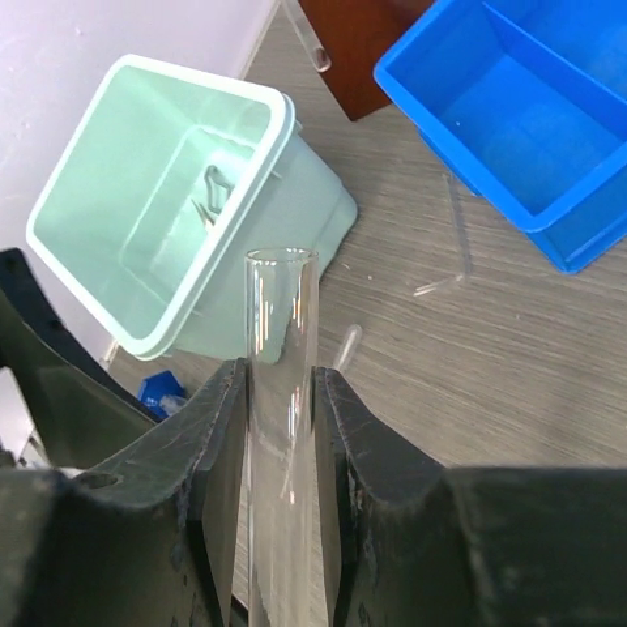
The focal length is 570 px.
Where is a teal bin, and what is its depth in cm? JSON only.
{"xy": [188, 183], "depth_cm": 65.1}
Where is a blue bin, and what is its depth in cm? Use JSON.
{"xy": [581, 101], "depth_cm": 38.4}
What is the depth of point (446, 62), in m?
0.433
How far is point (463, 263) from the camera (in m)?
0.424
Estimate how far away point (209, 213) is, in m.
0.626
